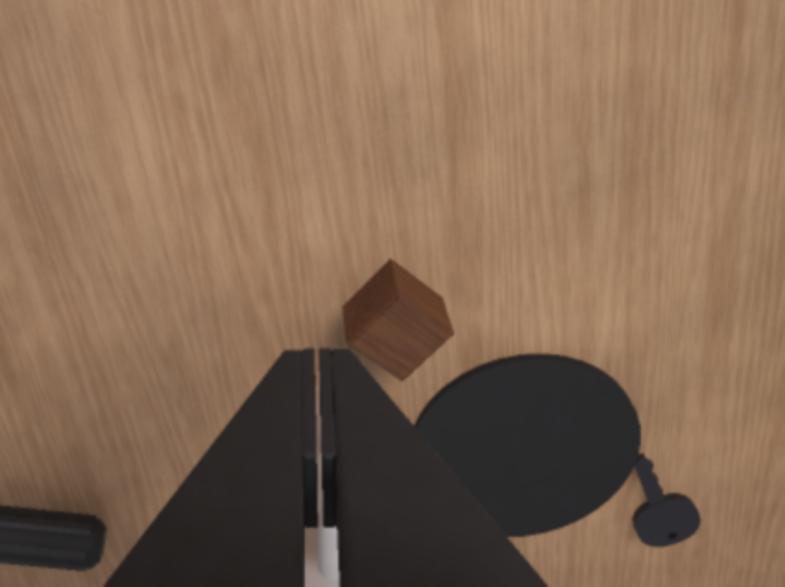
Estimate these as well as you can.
To line the gripper up with the key, it should move fifteen centimetres right and eighteen centimetres down.
The gap from the gripper tips to the block is around thirteen centimetres.
The screwdriver lies roughly twenty-four centimetres from the fingertips.
